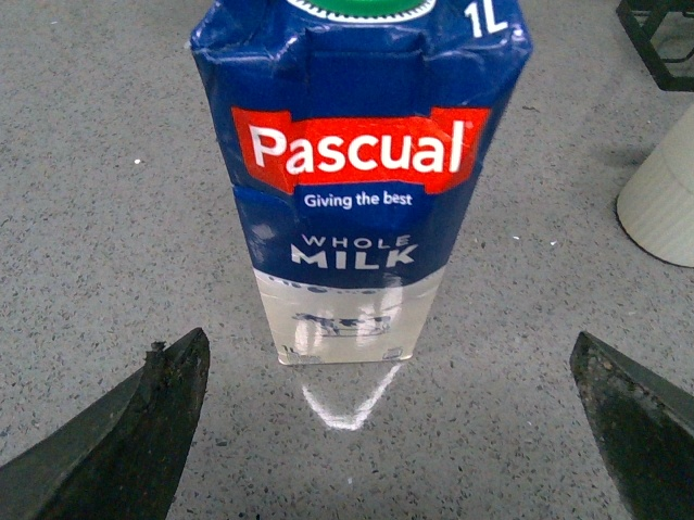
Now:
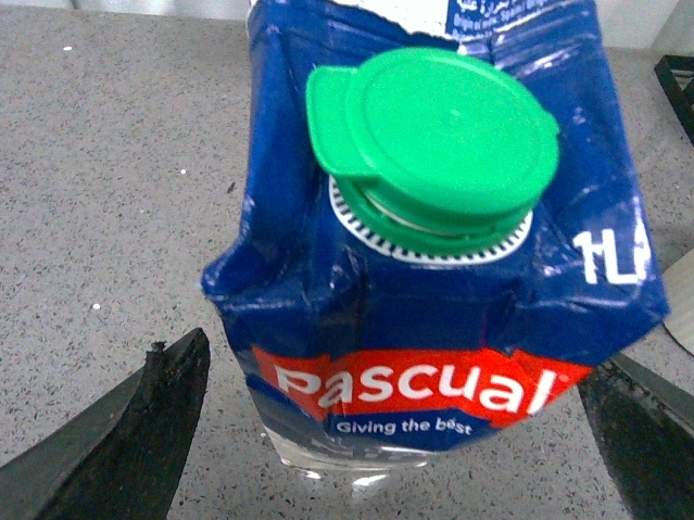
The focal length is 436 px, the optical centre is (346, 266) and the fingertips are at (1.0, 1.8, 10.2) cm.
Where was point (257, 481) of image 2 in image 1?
[258, 380]
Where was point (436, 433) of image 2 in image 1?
[385, 208]
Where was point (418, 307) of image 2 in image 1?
[352, 68]
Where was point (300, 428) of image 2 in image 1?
[279, 226]
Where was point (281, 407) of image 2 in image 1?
[261, 202]
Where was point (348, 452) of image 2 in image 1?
[320, 253]
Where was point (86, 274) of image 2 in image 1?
[89, 217]
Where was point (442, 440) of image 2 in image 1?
[391, 217]
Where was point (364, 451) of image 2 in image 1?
[333, 245]
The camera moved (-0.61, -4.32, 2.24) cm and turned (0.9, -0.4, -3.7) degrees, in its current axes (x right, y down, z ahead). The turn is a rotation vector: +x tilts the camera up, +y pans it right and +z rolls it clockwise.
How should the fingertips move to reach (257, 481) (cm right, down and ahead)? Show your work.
Same point in image 1: (258, 380)
Lens distortion: small
With the camera's turn undone = (258, 380) rotated by (-0.9, 0.4, 3.7) degrees = (253, 381)
Disparity in y = 381 - 481 = -100 px
Pixels from centre = 381 - 266 = 115 px
Depth = (focal length · move down - pixels from centre · move ahead) / disparity = (436 · (-4.32) - 115 · 2.24) / (-100) = (-1883.52 - 257.6) / (-100) = -2141.12 / (-100) = 21.4 cm
Right of the camera = (x - centre x) · depth / focal length = (257 - 346) · 21.4 / 436 = -4.4 cm
Down from the camera = (y - centre y) · depth / focal length = (481 - 266) · 21.4 / 436 = 10.6 cm
From the fingertips = (right, down, depth) - fingertips = (-4.4, 10.6, 21.4) - (1.0, 1.8, 10.2) = (-5.4, 8.8, 11.2) cm
If I closed now, would that point be between the fingertips? no
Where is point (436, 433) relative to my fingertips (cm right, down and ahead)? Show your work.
Same point in image 1: (385, 208)
Lens distortion: small
With the camera's turn undone = (385, 208) rotated by (-0.9, 0.4, 3.7) degrees = (391, 218)
Disparity in y = 218 - 433 = -215 px
Pixels from centre = 218 - 266 = -48 px
Depth = (focal length · move down - pixels from centre · move ahead) / disparity = (436 · (-4.32) - (-48) · 2.24) / (-215) = (-1883.52 - (-107.52)) / (-215) = -1776 / (-215) = 8.3 cm
Right of the camera = (x - centre x) · depth / focal length = (436 - 346) · 8.3 / 436 = 1.7 cm
Down from the camera = (y - centre y) · depth / focal length = (433 - 266) · 8.3 / 436 = 3.2 cm
From the fingertips = (right, down, depth) - fingertips = (1.7, 3.2, 8.3) - (1.0, 1.8, 10.2) = (0.7, 1.4, -1.9) cm
If I closed now, would that point be between the fingertips? yes
